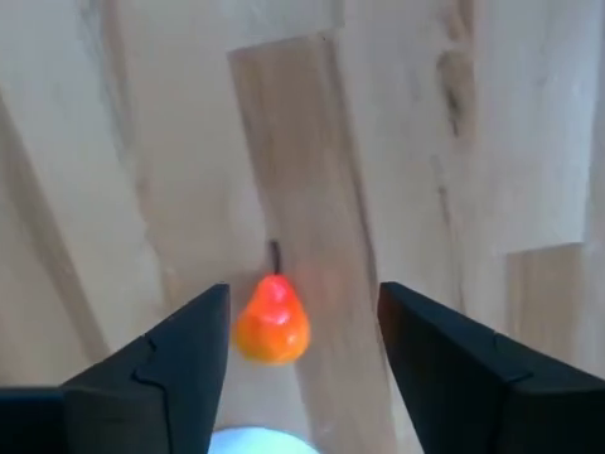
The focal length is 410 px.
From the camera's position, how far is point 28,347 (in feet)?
0.629

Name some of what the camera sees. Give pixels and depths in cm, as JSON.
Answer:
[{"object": "small pear", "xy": [271, 323], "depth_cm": 16.1}, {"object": "worktop", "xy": [466, 150], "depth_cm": 16.5}]

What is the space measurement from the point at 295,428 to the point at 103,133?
17.3 cm

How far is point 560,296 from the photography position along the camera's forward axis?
191 millimetres

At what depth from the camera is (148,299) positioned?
7.26 inches

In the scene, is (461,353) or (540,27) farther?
(540,27)

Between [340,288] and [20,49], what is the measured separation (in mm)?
159

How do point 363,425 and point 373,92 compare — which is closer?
point 373,92

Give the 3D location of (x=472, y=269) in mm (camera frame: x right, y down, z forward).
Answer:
(74, 18, 184)

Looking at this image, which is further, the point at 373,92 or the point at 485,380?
the point at 373,92

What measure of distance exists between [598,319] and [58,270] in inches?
9.75

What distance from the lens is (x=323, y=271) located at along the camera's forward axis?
0.182 m

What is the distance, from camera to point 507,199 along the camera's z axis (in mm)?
173

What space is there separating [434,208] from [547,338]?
0.089 metres

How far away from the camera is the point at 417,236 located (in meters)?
0.178

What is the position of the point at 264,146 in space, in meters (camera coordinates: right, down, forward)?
(-0.015, -0.032, 0.161)

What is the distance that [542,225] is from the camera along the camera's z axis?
0.178 m

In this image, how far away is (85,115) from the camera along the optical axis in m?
0.154
